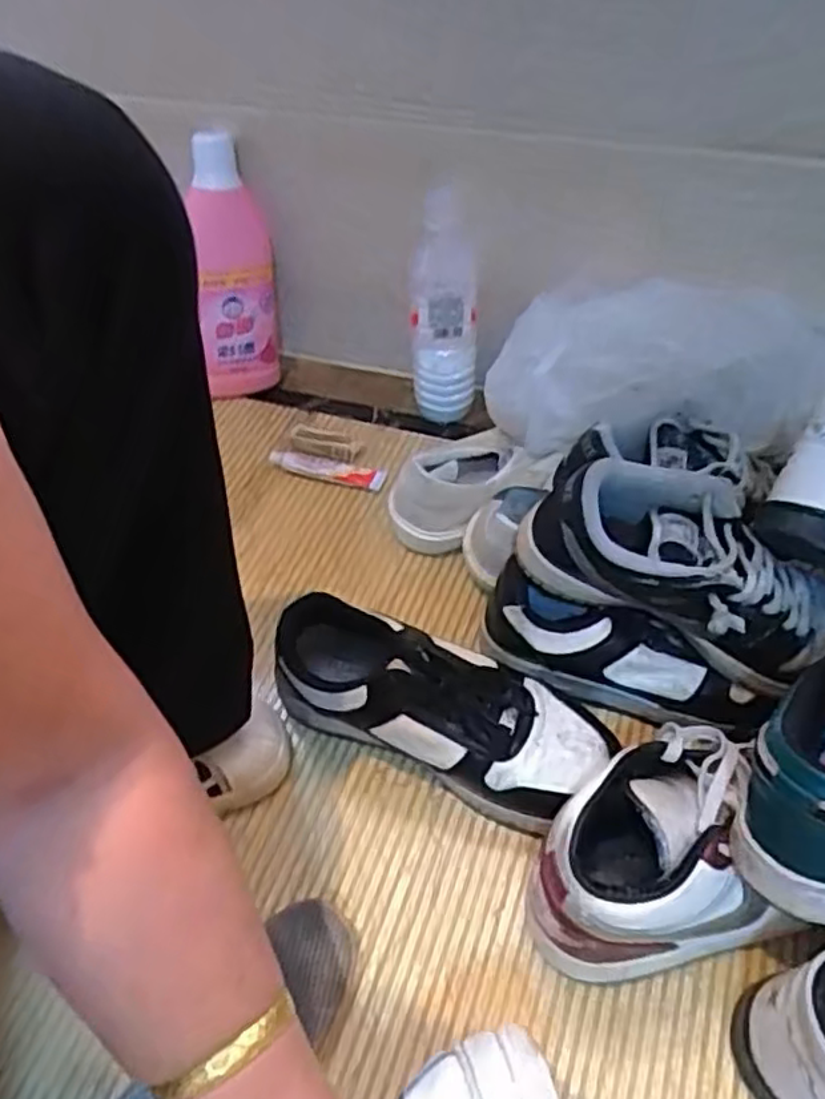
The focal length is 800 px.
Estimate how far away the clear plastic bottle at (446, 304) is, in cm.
78.8
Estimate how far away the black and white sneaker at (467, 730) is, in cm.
56.2
